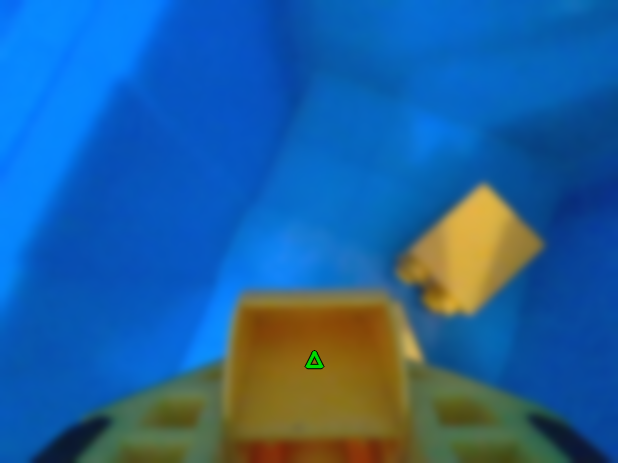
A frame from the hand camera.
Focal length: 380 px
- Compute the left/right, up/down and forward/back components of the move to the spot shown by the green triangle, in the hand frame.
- 1mm left, 15mm up and 9mm back from the fingertips.
